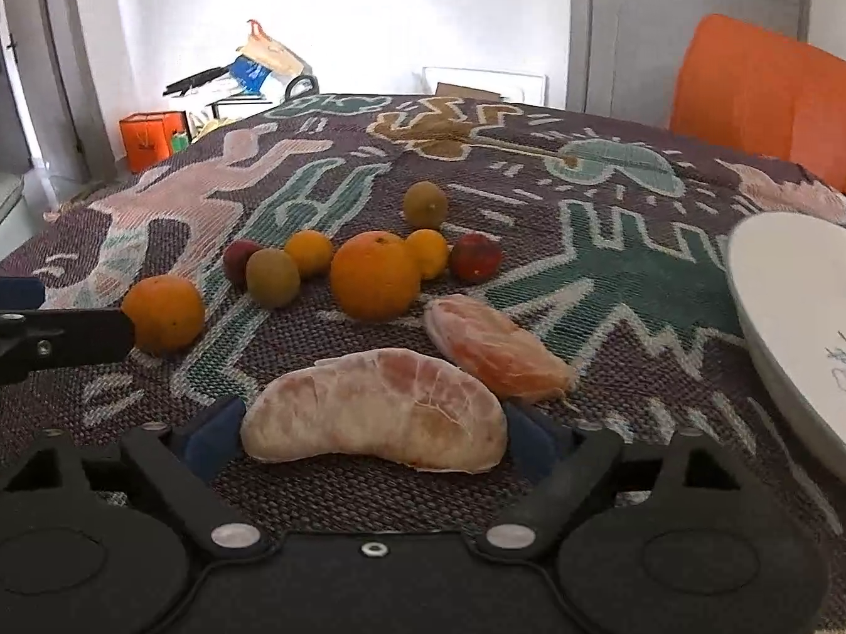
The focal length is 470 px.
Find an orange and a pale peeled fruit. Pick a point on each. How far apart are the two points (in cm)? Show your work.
Orange: pixel (373, 273), depth ≈ 19.7 cm
Pale peeled fruit: pixel (401, 406), depth ≈ 12.8 cm
Gap in the image plane ≈ 4.0 cm
Depth gap = 19.7 − 12.8 = 6.9 cm
Straight-line distance = √(gap in the image plane² + depth gap²) = √(4.0² + 6.9²) = 8.0 cm
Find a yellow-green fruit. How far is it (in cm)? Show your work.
Location: (272, 273)
Edge pixels: (273, 248), (273, 308)
Size in the image = 308 − 248 = 60 px
Physical size ≈ 2.8 cm
Distance from the camera = focal length × physical size / size in the image = 470 × 2.8 / 60 = 21.9 cm
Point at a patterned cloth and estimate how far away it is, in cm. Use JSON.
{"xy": [614, 221], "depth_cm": 25.8}
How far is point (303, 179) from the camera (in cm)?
33.2
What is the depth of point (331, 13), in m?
1.632
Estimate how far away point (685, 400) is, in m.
0.152
